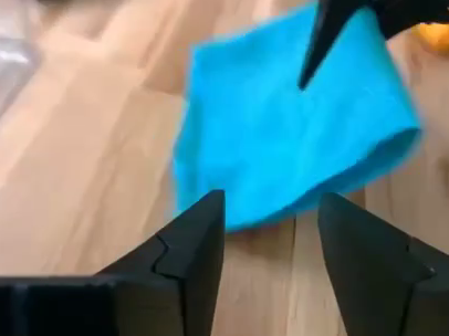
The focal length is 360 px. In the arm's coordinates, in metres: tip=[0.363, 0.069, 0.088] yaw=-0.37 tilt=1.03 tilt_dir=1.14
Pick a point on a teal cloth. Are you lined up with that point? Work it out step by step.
Teal cloth: pixel (287, 121)
Going straight down, the gripper lands at: (247, 303)
Error right in the picture: about 0.027 m
Error up in the picture: about 0.111 m
Picture right, in the arm's axes = (cos(yaw), sin(yaw)) = (cos(-0.37), sin(-0.37)) = (0.932, -0.362)
Picture up, in the arm's axes = (-sin(yaw), cos(yaw)) = (0.362, 0.932)
Move = error right * picture right + error up * picture up = 0.027 * (0.932, -0.362) + 0.111 * (0.362, 0.932) = (0.065, 0.094) m
Goal = tip + move = (0.363, 0.069) + (0.065, 0.094) = (0.428, 0.163) m
Distance to move = sqrt(0.065^2 + 0.094^2) = 0.114 m
Lined up (within 0.02 m)? 0.114 >= 0.02, so no
